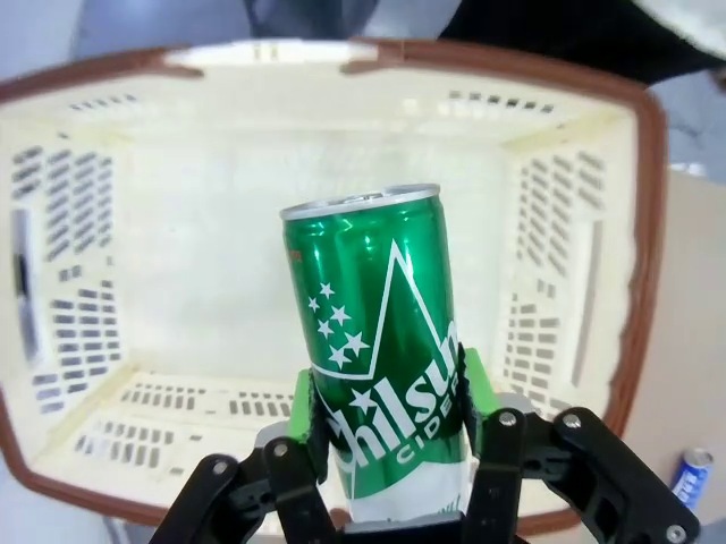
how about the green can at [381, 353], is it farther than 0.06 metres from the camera Yep
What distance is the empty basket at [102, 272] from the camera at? 0.319 metres
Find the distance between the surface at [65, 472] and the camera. 0.199 metres
